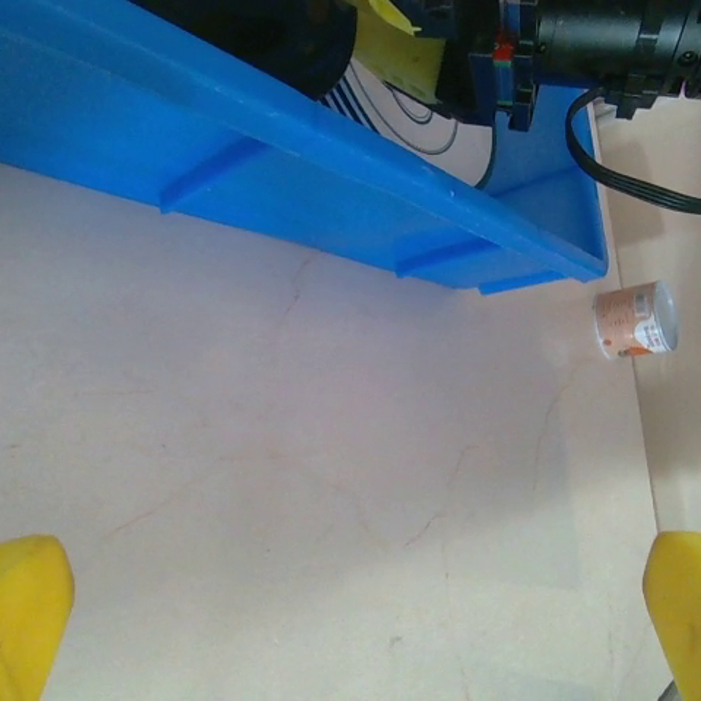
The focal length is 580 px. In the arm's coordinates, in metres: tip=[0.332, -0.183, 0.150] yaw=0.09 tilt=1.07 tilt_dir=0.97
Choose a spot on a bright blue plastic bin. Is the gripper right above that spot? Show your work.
Bright blue plastic bin: pixel (91, 94)
Going straight down, the gripper lands at: (33, 546)
Error right in the picture ≈ -0.028 m (measured in the arm's xy plane; from this camera angle, the point appears right of the landing spot)
Error up in the picture ≈ 0.113 m
Picture right, in the arm's axes = (cos(yaw), sin(yaw)) = (cos(0.09), sin(0.09)) = (0.996, 0.090)
Picture up, in the arm's axes = (-sin(yaw), cos(yaw)) = (-0.090, 0.996)
Move = error right * picture right + error up * picture up = -0.028 * (0.996, 0.090) + 0.113 * (-0.090, 0.996) = (-0.038, 0.110) m
Target = tip + move = (0.332, -0.183) + (-0.038, 0.110) = (0.294, -0.073) m
Length of the move = sqrt((-0.038)^2 + 0.110^2) = 0.116 m
Lined up (within 0.02 m)? 0.116 >= 0.02, so no
